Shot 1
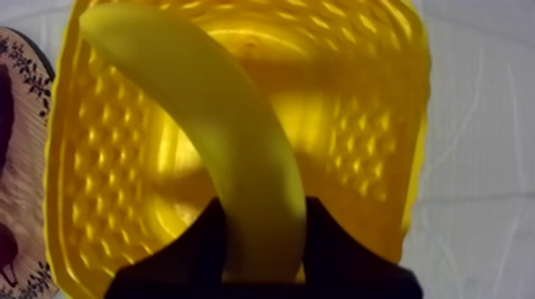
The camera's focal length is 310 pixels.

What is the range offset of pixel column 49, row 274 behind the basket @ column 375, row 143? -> 2.9 cm
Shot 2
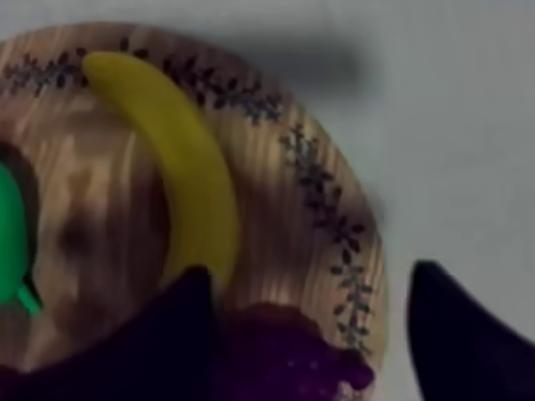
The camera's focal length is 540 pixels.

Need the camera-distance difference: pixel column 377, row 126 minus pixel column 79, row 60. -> 5.0 cm
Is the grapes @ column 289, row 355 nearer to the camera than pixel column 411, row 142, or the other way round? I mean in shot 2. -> the grapes @ column 289, row 355
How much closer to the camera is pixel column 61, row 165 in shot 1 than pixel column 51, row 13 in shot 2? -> 12.9 cm
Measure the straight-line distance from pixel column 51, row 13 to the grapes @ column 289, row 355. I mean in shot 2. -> 21.3 cm
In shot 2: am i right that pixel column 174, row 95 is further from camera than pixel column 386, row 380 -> no
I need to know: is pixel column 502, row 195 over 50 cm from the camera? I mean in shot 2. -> no
